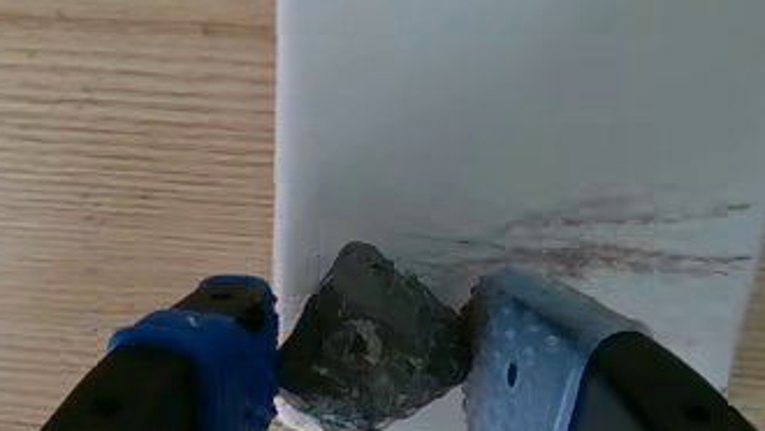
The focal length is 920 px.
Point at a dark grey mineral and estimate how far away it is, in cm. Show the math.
Location: (355, 330)
Edge pixels: (304, 308), (436, 398)
Size in pixels = √((436 − 304)² + (398 − 308)²) = 160 px
Physical size ≈ 2.3 cm
Depth = focal length × physical size ÷ size in pixels = 920 × 2.3 ÷ 160 = 13.2 cm
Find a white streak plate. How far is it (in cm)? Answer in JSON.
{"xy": [564, 40], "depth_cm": 10.3}
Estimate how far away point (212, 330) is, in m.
0.113
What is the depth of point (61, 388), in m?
0.152
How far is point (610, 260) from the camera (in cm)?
11.4
